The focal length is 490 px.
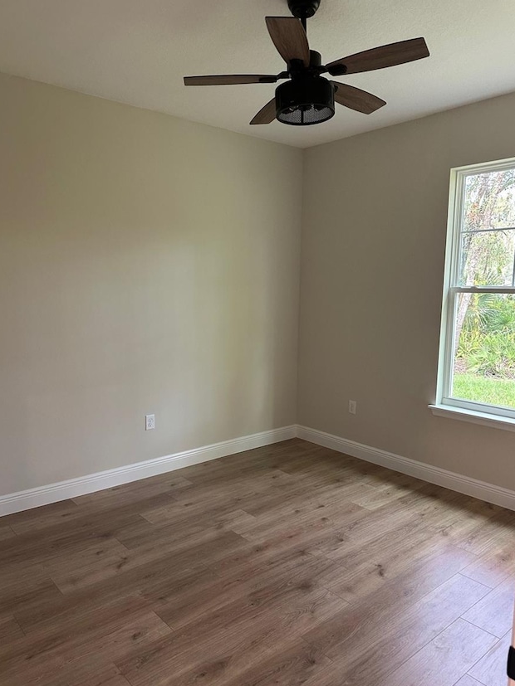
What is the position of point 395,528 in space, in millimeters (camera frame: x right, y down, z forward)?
(825, 1110, 2899)

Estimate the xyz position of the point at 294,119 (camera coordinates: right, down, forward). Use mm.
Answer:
(172, -1041, 2272)

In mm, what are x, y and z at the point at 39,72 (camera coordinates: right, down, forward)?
(-1239, -1538, 2773)

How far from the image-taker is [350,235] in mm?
4043

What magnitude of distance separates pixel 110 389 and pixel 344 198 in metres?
2.42

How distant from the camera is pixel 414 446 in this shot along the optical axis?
369cm

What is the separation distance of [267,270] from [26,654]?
3.16 meters

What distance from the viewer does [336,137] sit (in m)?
3.99

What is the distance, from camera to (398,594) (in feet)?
7.49

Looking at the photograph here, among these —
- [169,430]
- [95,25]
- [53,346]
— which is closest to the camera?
[95,25]

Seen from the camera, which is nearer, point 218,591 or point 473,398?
point 218,591

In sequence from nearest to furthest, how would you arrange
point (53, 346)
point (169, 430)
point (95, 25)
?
point (95, 25)
point (53, 346)
point (169, 430)

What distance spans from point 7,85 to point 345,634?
3331 mm

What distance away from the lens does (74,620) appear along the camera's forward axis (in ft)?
6.82

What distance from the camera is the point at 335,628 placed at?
205 centimetres

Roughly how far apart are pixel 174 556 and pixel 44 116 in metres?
2.67

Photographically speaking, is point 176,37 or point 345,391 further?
point 345,391

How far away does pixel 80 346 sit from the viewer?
321 centimetres

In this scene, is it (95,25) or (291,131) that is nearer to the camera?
(95,25)

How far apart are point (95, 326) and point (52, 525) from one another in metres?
1.26

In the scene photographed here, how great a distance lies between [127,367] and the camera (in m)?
3.45

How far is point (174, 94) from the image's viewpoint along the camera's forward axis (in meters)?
3.09

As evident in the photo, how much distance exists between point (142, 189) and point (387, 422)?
2.55 meters
